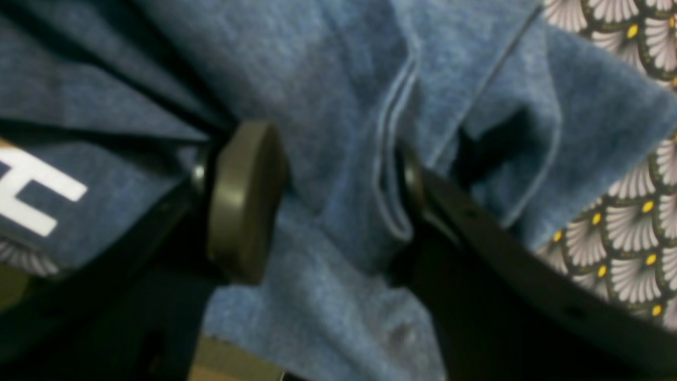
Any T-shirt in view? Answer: yes
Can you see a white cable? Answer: no
